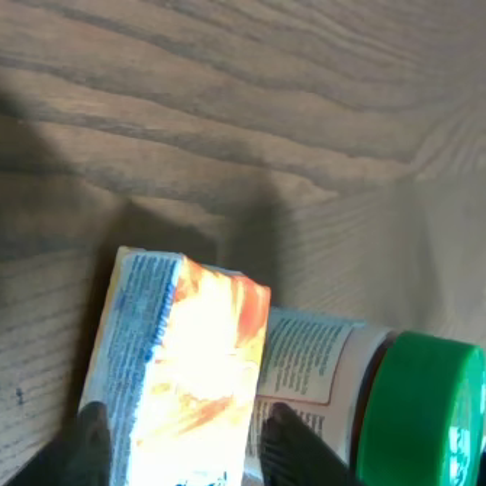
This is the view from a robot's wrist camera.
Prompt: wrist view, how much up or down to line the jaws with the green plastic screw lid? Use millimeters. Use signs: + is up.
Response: -29

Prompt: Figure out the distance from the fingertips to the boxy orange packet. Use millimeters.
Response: 25

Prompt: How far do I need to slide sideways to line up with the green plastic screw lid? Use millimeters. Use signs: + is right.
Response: 63

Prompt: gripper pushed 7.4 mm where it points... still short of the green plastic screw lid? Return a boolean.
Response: True

